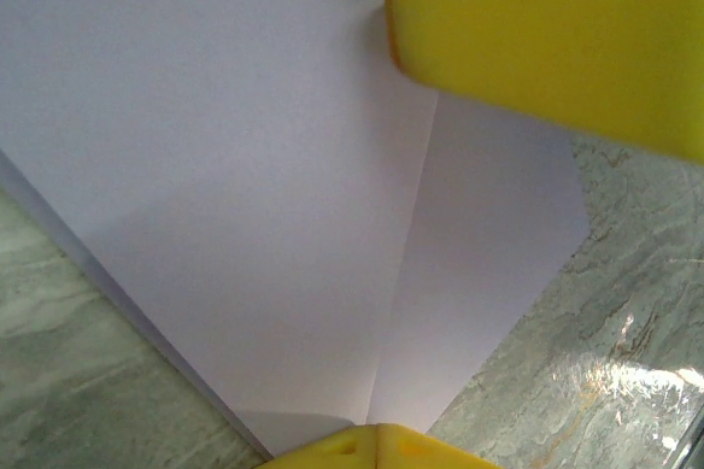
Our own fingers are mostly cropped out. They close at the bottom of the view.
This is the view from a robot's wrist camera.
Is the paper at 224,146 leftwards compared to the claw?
Yes
